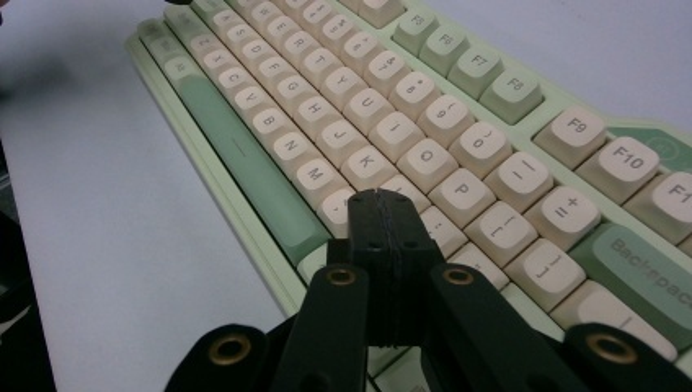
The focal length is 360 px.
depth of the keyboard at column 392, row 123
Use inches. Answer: 5.8
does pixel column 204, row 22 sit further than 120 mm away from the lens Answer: yes
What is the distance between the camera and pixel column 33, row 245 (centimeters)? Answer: 18.1
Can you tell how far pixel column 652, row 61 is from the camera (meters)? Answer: 0.182
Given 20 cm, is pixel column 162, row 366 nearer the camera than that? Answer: yes
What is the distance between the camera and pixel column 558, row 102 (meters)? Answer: 0.141
